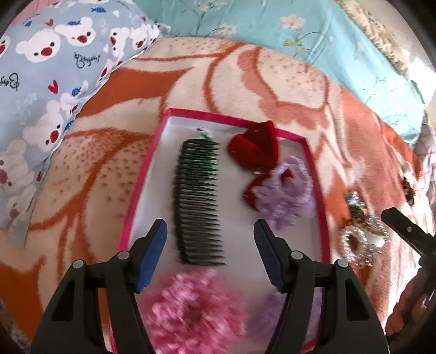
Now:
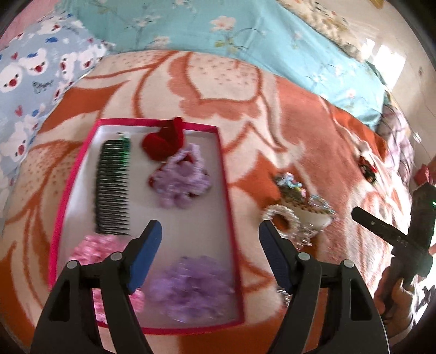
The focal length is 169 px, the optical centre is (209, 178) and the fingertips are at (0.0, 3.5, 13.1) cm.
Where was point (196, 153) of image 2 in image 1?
[303, 170]
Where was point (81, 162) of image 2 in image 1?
[149, 163]
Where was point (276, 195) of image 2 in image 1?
[348, 215]
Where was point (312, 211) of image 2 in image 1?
[371, 232]
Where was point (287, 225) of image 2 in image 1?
[356, 246]
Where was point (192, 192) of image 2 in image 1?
[298, 214]
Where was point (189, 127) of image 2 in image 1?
[278, 133]
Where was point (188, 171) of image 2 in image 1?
[295, 190]
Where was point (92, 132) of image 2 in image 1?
[160, 124]
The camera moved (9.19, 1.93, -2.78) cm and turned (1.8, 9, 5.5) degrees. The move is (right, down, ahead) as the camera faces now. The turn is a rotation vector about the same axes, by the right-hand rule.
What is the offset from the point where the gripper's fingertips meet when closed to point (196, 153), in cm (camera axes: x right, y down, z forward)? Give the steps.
Same point in image 1: (303, 170)
Lens distortion: too large to triangulate
Depth ≈ 20.7 cm
Right of the camera = (x − centre x) × depth ÷ focal length = (196 − 209) × 20.7 ÷ 169 = -1.6 cm
Down from the camera = (y − centre y) × depth ÷ focal length = (153 − 178) × 20.7 ÷ 169 = -3.1 cm
Offset = (right, down, depth) − fingertips = (-1.6, -3.1, 20.7) − (0.0, 3.5, 13.1) = (-1.6, -6.6, 7.6) cm
If I closed now, would that point be between the fingertips? no
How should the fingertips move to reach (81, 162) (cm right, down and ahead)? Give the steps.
Same point in image 1: (149, 163)
Lens distortion: too large to triangulate
Depth ≈ 19.0 cm
Right of the camera ≈ -18.5 cm
Down from the camera ≈ -2.2 cm
Offset = (right, down, depth) − fingertips = (-18.5, -2.2, 19.0) − (0.0, 3.5, 13.1) = (-18.5, -5.7, 5.9) cm
If I closed now, would that point be between the fingertips? no
